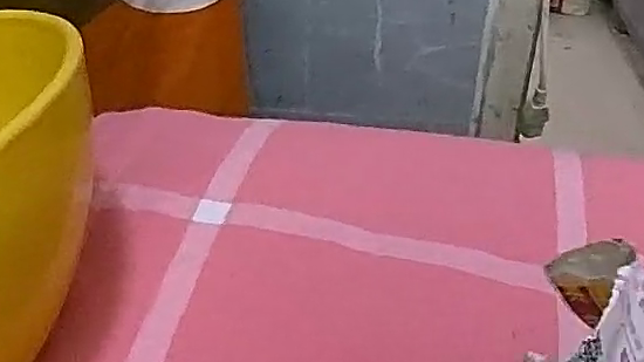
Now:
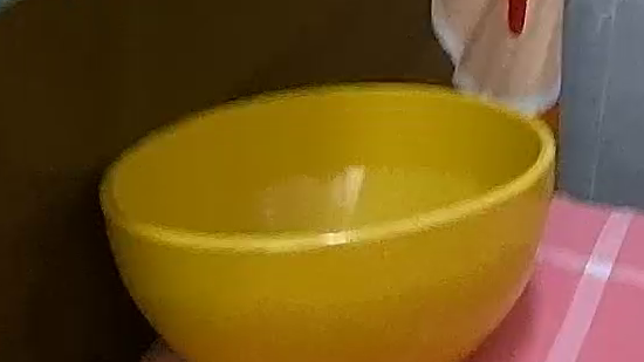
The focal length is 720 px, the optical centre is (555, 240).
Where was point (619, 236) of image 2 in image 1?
[247, 161]
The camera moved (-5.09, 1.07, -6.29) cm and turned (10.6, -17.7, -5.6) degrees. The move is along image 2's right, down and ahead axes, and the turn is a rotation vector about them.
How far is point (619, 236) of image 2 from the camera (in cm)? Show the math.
Match in image 1: (247, 161)
Lens distortion: too large to triangulate
Estimated depth ≈ 29.0 cm
